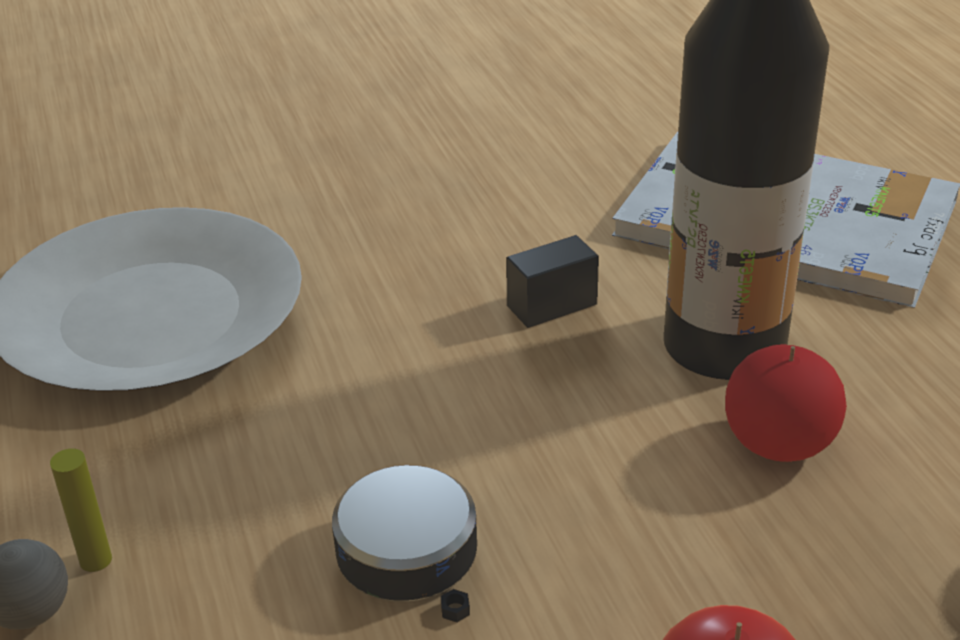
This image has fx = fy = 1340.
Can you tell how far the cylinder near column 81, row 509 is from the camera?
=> 77.3 cm
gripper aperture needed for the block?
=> 7.0 cm
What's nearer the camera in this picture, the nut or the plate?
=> the nut
